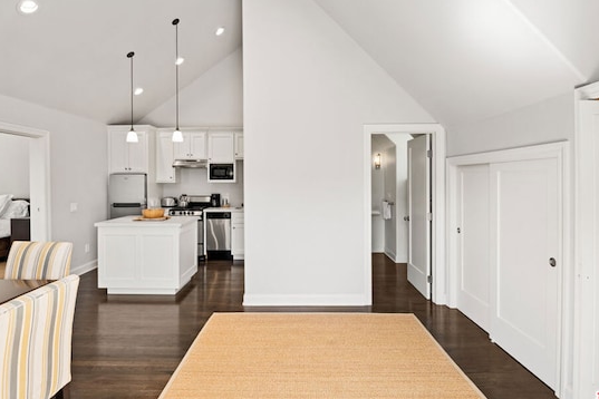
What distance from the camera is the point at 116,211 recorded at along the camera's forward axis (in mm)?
6364

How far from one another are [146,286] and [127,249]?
52cm

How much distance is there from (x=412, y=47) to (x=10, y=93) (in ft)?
14.3

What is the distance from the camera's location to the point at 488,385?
2.65 meters

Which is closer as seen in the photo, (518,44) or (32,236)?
(518,44)

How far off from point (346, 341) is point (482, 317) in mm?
1417

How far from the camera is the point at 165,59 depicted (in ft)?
18.2

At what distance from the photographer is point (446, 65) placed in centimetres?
324

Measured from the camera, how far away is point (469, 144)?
3778 millimetres

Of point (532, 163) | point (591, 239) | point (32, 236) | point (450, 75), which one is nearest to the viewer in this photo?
point (591, 239)

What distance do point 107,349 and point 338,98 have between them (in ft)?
11.0

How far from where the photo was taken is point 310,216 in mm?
4273

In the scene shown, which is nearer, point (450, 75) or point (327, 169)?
point (450, 75)

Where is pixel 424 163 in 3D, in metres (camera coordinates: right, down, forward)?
(1.49, -0.44, 4.55)

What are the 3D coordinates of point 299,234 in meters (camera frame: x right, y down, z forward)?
(0.00, 0.39, 4.28)

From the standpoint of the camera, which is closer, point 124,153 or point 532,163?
point 532,163

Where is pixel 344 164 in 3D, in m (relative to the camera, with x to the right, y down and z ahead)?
(0.50, -0.40, 4.27)

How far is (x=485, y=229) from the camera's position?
3.64 m

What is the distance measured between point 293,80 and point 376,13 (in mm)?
1141

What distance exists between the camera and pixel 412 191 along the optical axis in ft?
16.5

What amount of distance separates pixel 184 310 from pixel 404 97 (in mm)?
3398

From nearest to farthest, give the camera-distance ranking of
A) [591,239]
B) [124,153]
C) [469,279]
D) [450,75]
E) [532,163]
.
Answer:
[591,239]
[532,163]
[450,75]
[469,279]
[124,153]

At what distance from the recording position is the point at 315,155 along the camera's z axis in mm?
4258
